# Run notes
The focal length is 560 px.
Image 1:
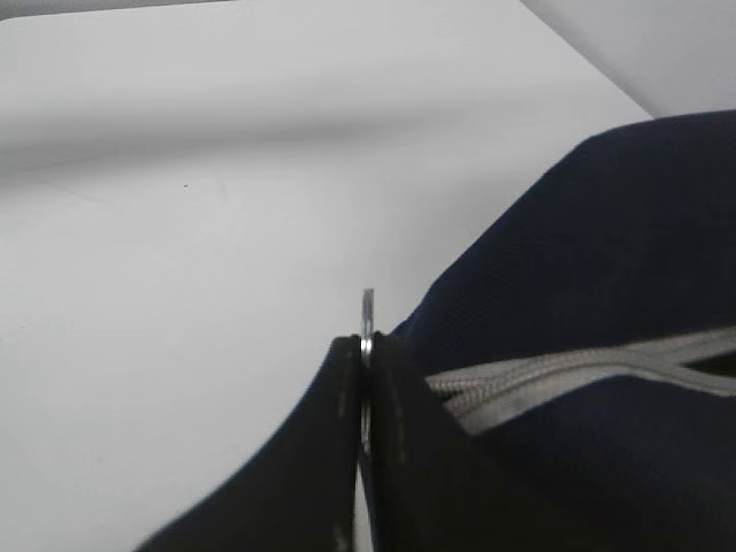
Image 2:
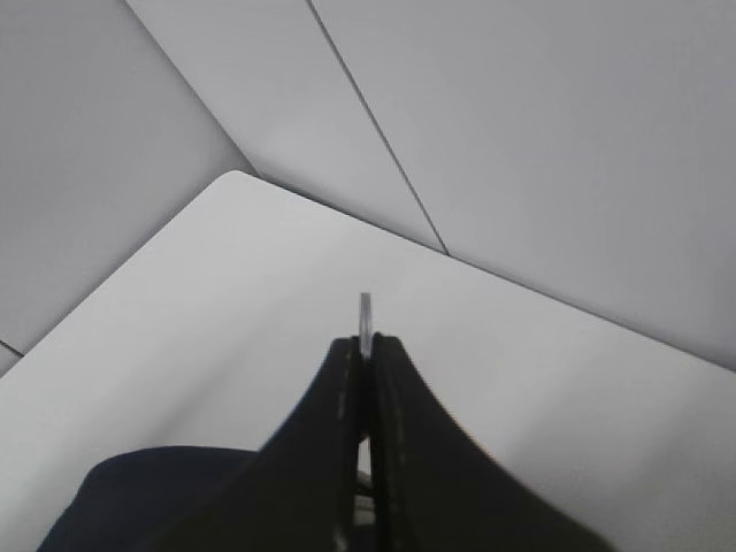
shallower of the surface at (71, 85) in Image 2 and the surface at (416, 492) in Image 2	The surface at (416, 492) in Image 2.
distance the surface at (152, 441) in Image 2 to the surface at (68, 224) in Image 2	335 millimeters.
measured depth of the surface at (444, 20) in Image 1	711 millimeters.
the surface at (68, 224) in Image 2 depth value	681 millimeters.
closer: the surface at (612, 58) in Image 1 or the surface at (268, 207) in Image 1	The surface at (268, 207) in Image 1.
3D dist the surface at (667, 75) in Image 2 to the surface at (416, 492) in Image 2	179 millimeters.
